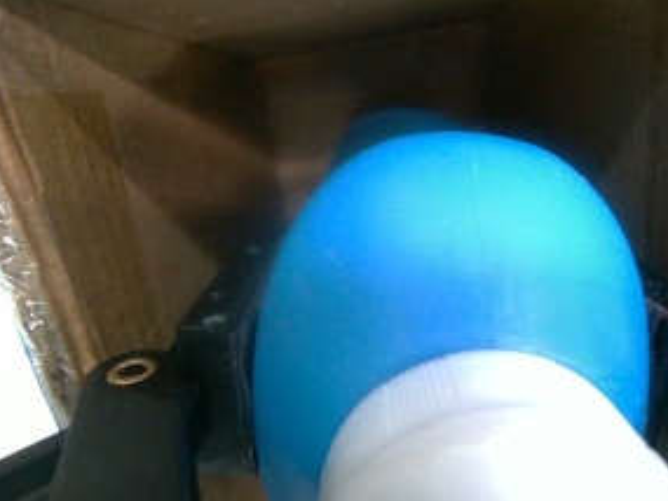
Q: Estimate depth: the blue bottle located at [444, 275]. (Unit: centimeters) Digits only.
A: 6.3
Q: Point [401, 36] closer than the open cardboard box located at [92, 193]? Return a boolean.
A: false
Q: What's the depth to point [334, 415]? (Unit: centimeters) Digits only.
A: 6.7
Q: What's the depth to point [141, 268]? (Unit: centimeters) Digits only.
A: 9.2
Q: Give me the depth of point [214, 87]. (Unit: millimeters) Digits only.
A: 149
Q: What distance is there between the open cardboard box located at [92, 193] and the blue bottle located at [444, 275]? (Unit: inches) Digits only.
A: 2.2
